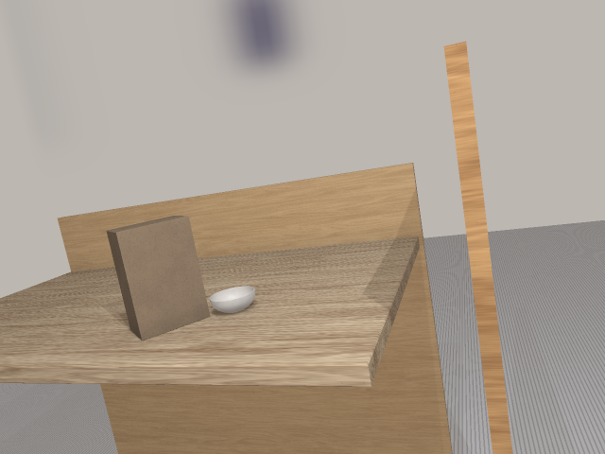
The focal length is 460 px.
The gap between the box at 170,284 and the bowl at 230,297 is 0.5 centimetres.
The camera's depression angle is 9°.
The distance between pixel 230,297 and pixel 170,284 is 12.9 centimetres.
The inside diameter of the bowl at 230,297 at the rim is 7.9 centimetres.
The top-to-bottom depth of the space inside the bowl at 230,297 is 2.6 centimetres.
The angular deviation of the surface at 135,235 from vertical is 0°.
